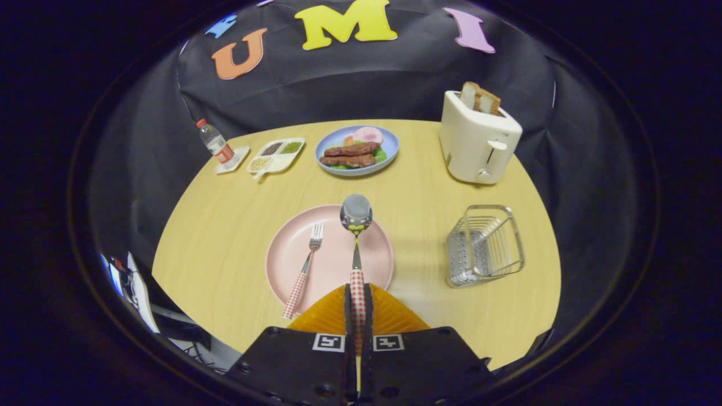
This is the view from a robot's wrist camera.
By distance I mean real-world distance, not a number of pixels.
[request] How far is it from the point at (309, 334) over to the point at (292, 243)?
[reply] 9.6 inches.
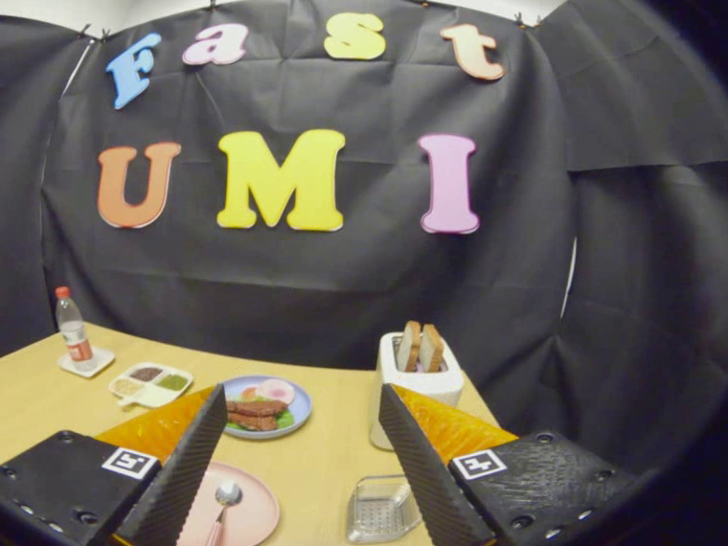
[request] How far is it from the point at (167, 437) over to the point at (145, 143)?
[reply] 40.5 inches.
